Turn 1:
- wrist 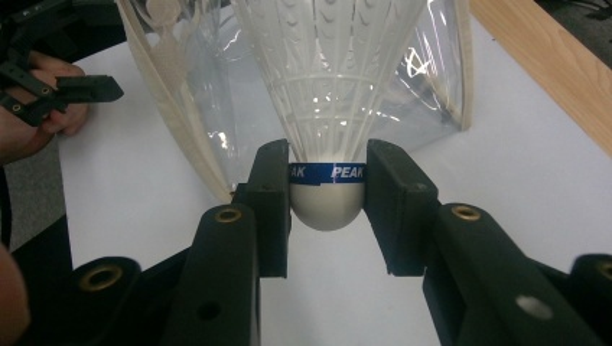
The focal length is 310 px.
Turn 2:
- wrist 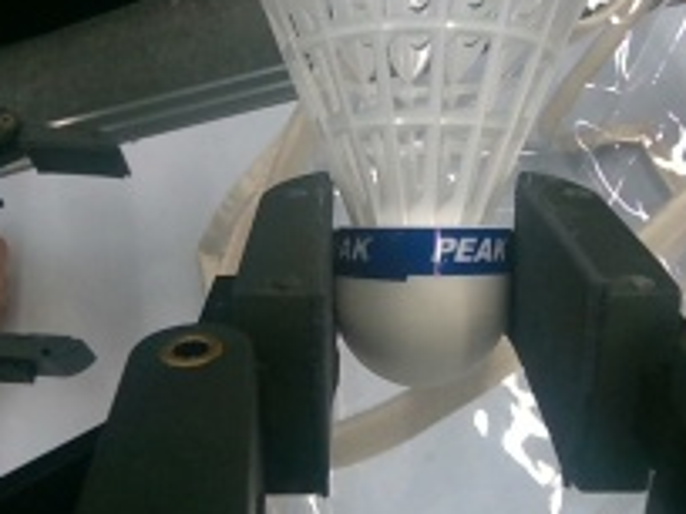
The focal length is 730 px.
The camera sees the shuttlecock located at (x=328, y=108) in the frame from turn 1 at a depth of 8.1 cm.
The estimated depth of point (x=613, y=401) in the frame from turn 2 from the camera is 7.8 cm.
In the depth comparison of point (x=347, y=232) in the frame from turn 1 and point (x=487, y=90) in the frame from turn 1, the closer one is point (x=347, y=232) in the frame from turn 1.
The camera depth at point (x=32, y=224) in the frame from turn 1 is 101.5 cm.
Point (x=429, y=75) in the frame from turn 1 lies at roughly 33.4 cm from the camera.
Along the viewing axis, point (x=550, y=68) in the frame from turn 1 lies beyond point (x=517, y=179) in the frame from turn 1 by 6.8 cm.
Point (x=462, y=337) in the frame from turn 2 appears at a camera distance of 8.8 cm.
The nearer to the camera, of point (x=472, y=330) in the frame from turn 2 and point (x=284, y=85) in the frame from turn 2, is point (x=472, y=330) in the frame from turn 2.
